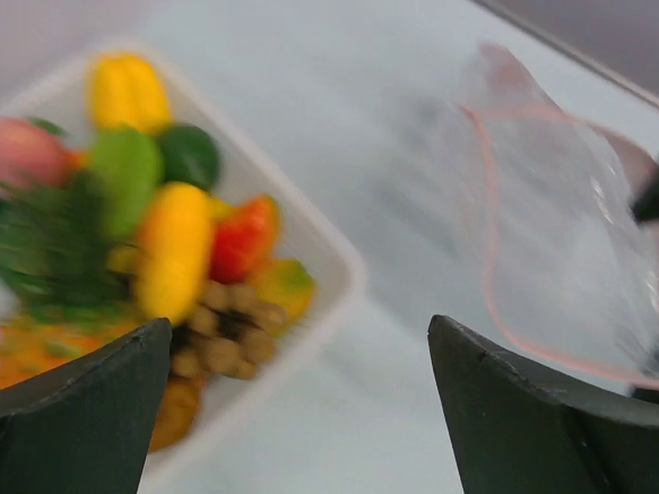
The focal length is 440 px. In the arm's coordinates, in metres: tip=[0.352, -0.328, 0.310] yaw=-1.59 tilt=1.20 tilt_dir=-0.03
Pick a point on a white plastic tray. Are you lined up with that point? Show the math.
White plastic tray: at (55, 98)
Going straight down, the gripper lands at: (299, 379)
Offset right in the image: about -0.225 m
Offset up in the image: about 0.250 m
Image right, in the arm's axes = (cos(yaw), sin(yaw)) = (cos(-1.59), sin(-1.59)) = (-0.019, -1.000)
Image up, in the arm's axes = (-sin(yaw), cos(yaw)) = (1.000, -0.019)
Move = offset right * image right + offset up * image up = -0.225 * (-0.019, -1.000) + 0.250 * (1.000, -0.019) = (0.254, 0.220) m
Target = tip + move = (0.352, -0.328) + (0.254, 0.220) = (0.606, -0.108) m
Distance to move = sqrt(0.254^2 + 0.220^2) = 0.336 m
Lined up (within 0.02 m)? 0.336 >= 0.02, so no
